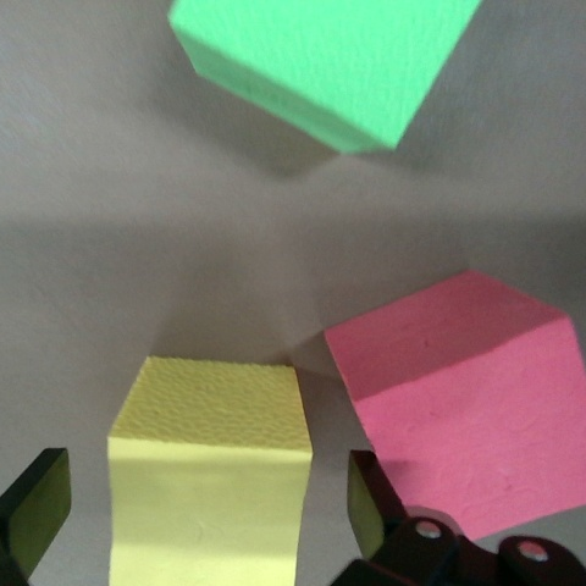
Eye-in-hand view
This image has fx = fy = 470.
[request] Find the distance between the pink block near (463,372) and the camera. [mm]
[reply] ~125 millimeters
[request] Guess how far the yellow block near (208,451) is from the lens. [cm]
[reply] ~13.4 centimeters
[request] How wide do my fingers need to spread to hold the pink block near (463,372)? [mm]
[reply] ~58 millimeters
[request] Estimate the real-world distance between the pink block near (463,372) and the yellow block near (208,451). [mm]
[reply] ~73 millimeters
